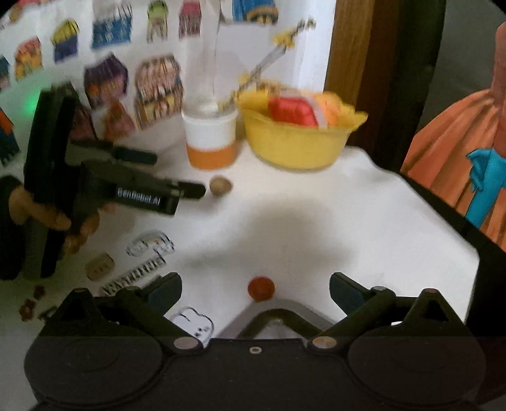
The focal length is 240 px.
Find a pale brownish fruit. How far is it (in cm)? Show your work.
Pixel: (220, 186)
Opposite edges: (210, 190), (229, 180)
Span in the image = √((229 − 210)² + (190 − 180)²) = 21 px
Physical span ≈ 3.0 cm
Distance from the camera = focal length × physical span ÷ span in the image = 240 × 3.0 ÷ 21 = 34.3 cm
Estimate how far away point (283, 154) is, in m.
0.343
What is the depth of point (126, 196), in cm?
15.7
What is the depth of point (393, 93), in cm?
48.3
